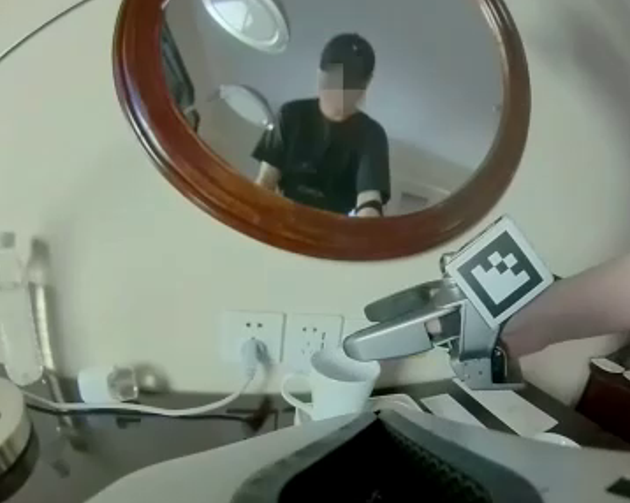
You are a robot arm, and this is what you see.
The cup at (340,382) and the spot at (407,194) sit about 0.318 meters from each other.
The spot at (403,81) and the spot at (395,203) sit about 0.219 meters from each other.
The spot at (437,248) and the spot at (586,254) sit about 0.649 meters from each other.
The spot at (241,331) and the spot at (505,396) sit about 0.539 meters from each other.
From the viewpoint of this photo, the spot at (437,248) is 0.466 meters away.
